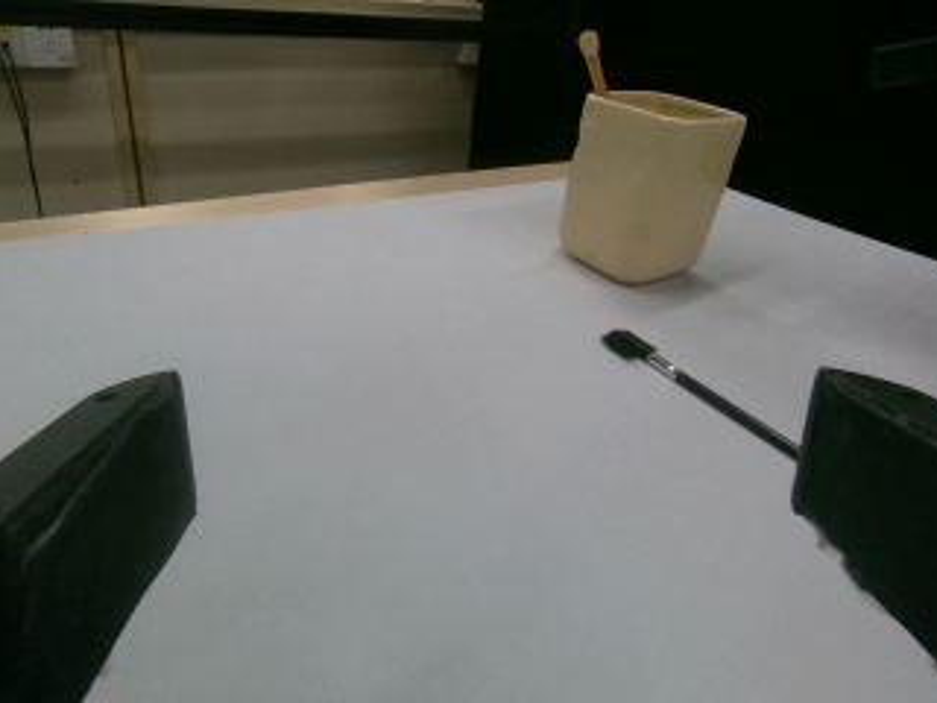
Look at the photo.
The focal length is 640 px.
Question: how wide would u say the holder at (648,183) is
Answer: Looks like 0.100 m.

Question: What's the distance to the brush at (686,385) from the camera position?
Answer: Maybe 0.328 m.

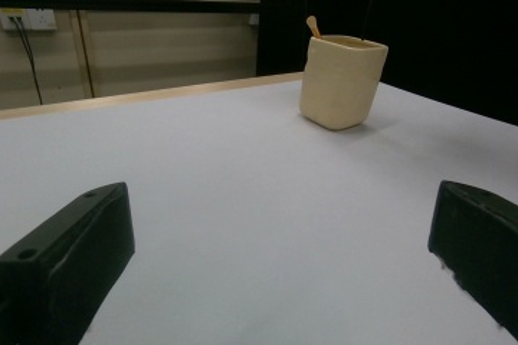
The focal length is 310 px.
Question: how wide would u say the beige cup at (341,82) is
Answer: Looks like 0.099 m.

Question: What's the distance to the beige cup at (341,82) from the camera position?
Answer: Maybe 0.392 m.

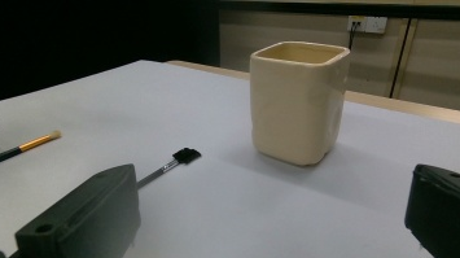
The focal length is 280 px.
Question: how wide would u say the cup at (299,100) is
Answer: Looks like 0.095 m.

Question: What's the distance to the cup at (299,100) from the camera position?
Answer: Maybe 0.257 m.

